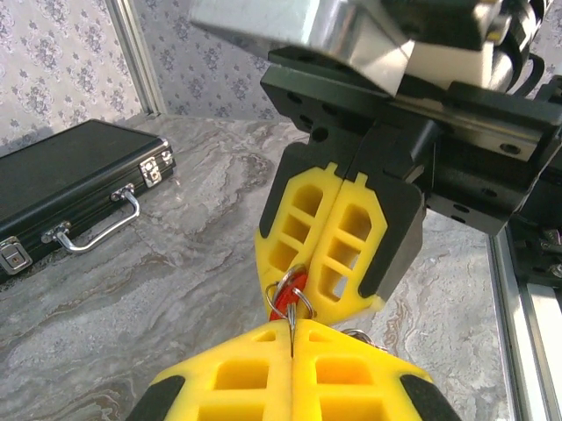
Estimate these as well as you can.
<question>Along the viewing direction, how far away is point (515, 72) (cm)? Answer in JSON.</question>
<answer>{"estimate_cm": 13}</answer>
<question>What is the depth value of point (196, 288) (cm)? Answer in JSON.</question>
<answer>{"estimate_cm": 36}</answer>
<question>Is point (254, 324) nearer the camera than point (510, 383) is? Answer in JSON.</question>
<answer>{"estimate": false}</answer>
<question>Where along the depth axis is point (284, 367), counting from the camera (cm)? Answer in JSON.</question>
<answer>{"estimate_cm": 7}</answer>
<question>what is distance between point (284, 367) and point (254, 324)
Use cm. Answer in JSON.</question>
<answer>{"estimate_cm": 26}</answer>
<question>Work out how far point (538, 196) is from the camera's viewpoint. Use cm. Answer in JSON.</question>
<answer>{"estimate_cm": 35}</answer>
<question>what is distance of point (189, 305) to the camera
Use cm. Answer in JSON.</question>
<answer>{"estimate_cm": 34}</answer>
